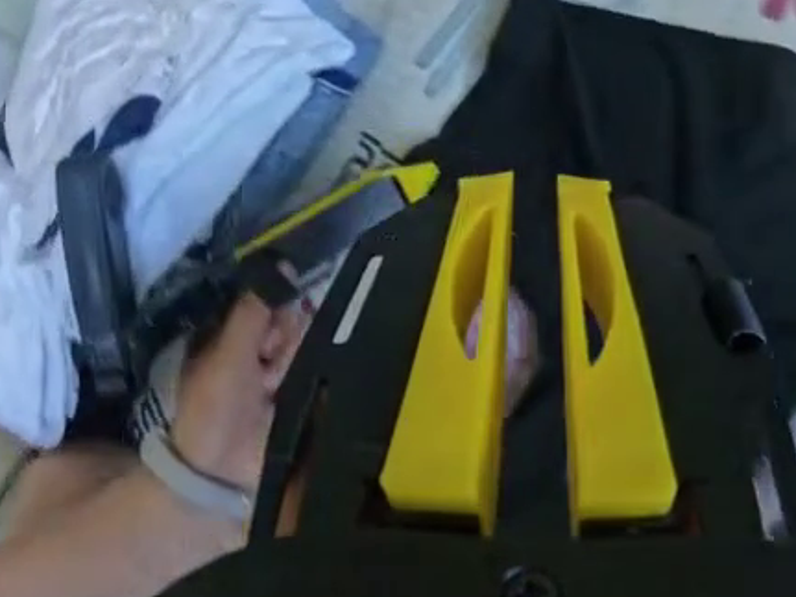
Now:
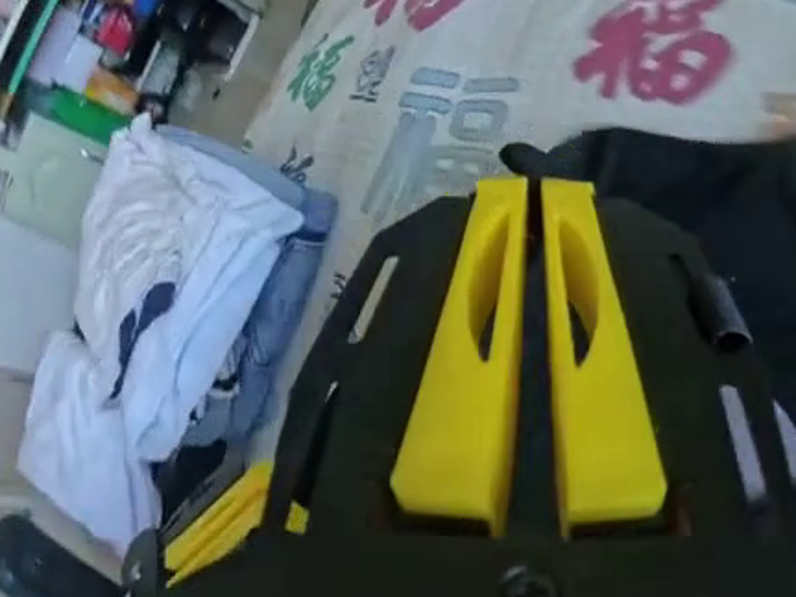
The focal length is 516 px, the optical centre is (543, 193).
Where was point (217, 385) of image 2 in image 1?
[188, 253]
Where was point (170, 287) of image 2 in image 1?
[154, 104]
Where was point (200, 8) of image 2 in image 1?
out of view
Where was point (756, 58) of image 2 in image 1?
out of view
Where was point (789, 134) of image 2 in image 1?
out of view
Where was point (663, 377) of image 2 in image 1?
on the gripper
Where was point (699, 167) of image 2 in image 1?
out of view
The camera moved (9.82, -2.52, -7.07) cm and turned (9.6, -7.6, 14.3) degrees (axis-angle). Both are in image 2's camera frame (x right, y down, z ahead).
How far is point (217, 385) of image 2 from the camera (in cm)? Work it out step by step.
Same point in image 1: (188, 253)
Lens distortion: too large to triangulate
Estimated depth ≈ 32.7 cm
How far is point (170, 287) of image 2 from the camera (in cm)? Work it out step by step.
Same point in image 1: (154, 104)
Lens distortion: too large to triangulate
Estimated depth ≈ 30.4 cm
